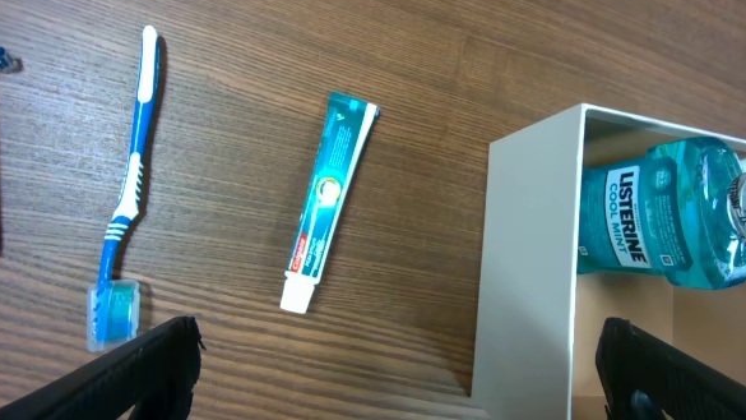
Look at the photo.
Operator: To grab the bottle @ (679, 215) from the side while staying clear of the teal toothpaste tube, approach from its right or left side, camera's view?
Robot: right
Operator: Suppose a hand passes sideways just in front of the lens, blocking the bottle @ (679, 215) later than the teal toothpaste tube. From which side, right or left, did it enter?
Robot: left
